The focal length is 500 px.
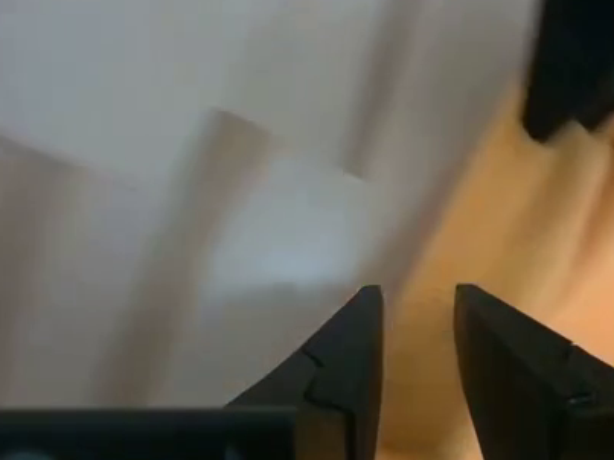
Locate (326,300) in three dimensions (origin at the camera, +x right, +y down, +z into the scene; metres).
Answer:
(0.005, 0.018, 0.129)

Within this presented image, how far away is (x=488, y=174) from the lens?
0.154 metres

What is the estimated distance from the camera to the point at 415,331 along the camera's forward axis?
13.8cm

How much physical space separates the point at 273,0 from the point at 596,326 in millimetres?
156

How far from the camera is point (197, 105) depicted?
120mm

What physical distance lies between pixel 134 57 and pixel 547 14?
11.3 centimetres

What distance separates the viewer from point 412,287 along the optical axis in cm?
14.0

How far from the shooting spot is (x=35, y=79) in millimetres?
108

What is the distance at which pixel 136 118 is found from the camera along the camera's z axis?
11.5 cm

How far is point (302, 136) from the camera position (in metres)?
0.130

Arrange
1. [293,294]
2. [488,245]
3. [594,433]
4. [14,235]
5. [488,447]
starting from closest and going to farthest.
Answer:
[594,433] → [488,447] → [14,235] → [293,294] → [488,245]

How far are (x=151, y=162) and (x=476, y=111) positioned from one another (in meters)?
0.100

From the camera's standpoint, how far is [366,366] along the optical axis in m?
0.069

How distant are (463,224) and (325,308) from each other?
0.173 feet

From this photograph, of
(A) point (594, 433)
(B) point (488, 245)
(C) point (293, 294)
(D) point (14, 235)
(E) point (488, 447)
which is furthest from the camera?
(B) point (488, 245)

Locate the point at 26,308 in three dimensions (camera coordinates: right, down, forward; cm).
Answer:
(-5.4, 1.5, 10.4)

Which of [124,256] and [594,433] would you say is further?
[124,256]

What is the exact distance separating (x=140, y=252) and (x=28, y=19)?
5.3 cm

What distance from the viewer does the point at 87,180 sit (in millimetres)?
110

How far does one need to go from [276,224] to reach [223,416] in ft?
0.294

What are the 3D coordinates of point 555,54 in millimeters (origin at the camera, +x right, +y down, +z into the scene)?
(75, -53, 139)

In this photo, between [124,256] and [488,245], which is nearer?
[124,256]

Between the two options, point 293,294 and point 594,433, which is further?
point 293,294
